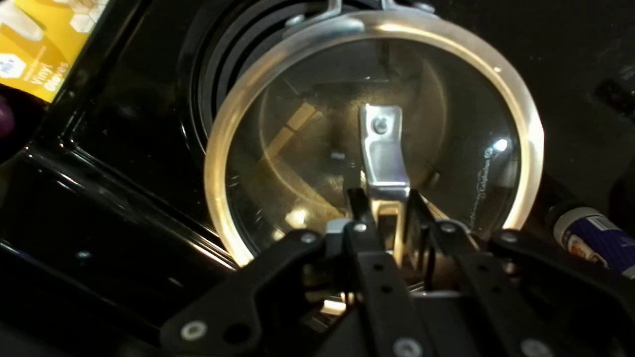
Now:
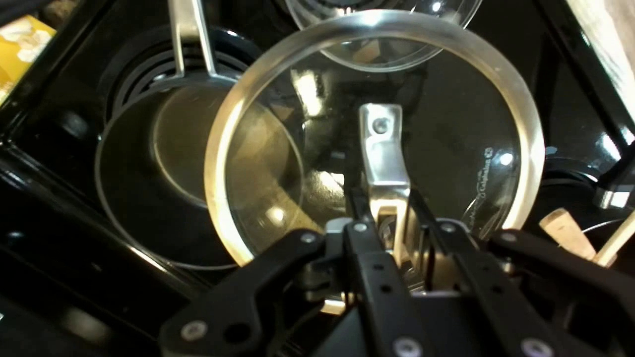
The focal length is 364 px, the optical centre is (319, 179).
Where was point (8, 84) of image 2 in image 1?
[62, 66]
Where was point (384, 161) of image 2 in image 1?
moved
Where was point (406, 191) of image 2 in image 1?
moved
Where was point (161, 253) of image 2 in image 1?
hidden
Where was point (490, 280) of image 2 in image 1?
on the gripper
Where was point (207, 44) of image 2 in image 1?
out of view
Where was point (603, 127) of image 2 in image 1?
out of view
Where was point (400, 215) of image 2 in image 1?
moved
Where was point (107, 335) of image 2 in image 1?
out of view
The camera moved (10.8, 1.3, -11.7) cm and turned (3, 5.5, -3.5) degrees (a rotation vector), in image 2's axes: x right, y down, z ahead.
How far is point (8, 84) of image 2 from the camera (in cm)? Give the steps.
In image 1: (62, 66)
Lens distortion: small
Corrected for the turn = (62, 66) rotated by (-3, -5.5, 3.5) degrees = (18, 62)
Parallax in y = 62 - 84 = -22 px
Pixels from centre = 62 - 179 = -117 px
Depth = (focal length * move down - pixels from centre * move ahead) / parallax = (364 * 1.3 - (-117) * (-11.7)) / (-22) = (473.2 - 1368.9) / (-22) = -895.7 / (-22) = 40.7 cm
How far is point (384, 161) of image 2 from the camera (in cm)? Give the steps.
In image 1: it moved, so can't triangulate
Estimated depth ≈ 15.9 cm
